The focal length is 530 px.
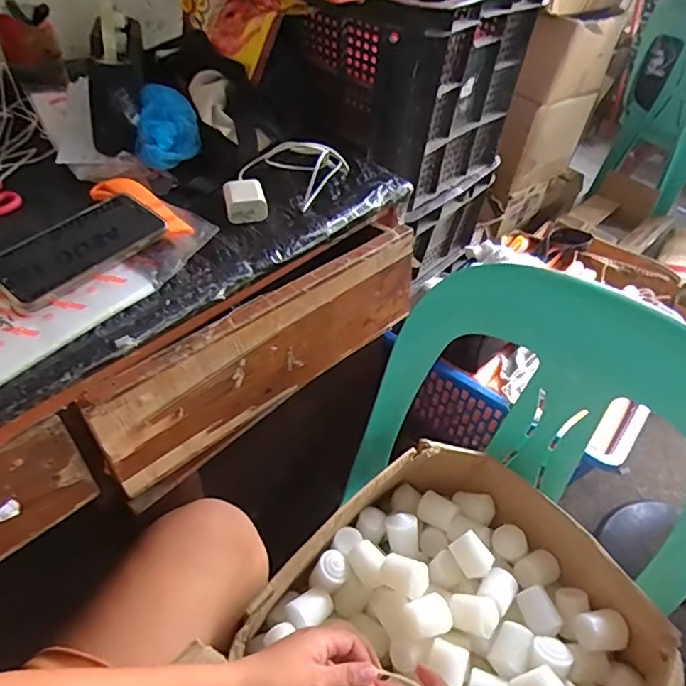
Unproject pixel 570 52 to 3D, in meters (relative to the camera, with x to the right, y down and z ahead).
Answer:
(0.555, -0.707, 1.301)

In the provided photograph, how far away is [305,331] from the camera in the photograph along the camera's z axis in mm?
595

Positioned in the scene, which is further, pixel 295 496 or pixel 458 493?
pixel 295 496

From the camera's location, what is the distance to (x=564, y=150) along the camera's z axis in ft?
5.259

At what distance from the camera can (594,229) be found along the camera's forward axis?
1659mm

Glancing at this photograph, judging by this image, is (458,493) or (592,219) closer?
(458,493)

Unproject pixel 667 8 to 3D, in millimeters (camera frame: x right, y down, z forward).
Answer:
(978, -1010, 1610)

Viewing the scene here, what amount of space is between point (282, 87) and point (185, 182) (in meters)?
0.228

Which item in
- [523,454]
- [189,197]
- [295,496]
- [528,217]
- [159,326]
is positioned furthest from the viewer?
[528,217]

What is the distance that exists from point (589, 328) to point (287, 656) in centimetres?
43.1

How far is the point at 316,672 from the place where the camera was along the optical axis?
0.433 m

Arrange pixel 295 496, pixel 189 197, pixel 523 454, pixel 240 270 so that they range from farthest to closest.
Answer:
pixel 295 496
pixel 523 454
pixel 189 197
pixel 240 270

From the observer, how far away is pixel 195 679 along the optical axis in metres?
0.411

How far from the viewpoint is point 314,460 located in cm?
82.9

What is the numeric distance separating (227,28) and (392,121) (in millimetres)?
261

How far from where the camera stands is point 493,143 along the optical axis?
3.094 ft

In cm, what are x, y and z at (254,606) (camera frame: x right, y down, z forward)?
(-8.4, 24.9, 50.4)

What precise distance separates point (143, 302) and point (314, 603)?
0.373 m

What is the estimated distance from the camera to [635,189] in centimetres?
182.6

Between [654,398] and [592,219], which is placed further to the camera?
[592,219]

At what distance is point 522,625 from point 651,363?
1.008 feet

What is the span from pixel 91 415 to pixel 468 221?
79.8 centimetres

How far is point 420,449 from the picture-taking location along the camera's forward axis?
66.1 centimetres
